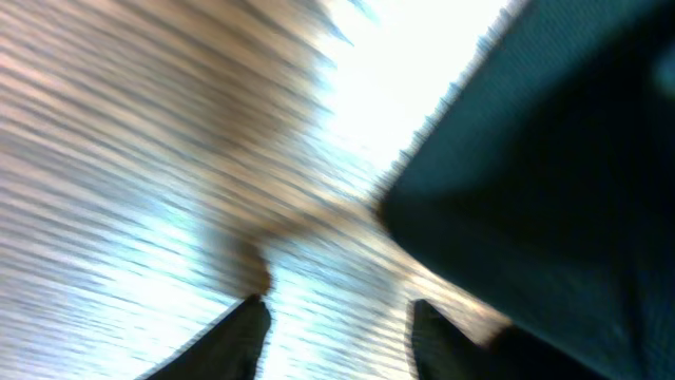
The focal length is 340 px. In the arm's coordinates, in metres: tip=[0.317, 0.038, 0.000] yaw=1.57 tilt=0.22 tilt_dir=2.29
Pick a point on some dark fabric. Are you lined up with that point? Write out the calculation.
Dark fabric: pixel (528, 206)
Spot straight below the gripper: (330, 290)
Offset right in the image ≈ 0.062 m
Offset up in the image ≈ 0.025 m
Image right, in the arm's axes = (cos(yaw), sin(yaw)) = (cos(1.57), sin(1.57)) = (0.001, 1.000)
Image up, in the arm's axes = (-sin(yaw), cos(yaw)) = (-1.000, 0.001)
Move = offset right * image right + offset up * image up = 0.062 * (0.001, 1.000) + 0.025 * (-1.000, 0.001) = (-0.025, 0.062) m
Goal = tip + move = (0.317, 0.038) + (-0.025, 0.062) = (0.292, 0.100) m
Distance to move = sqrt((-0.025)^2 + 0.062^2) = 0.067 m
Lined up (within 0.02 m)? 0.067 >= 0.02, so no
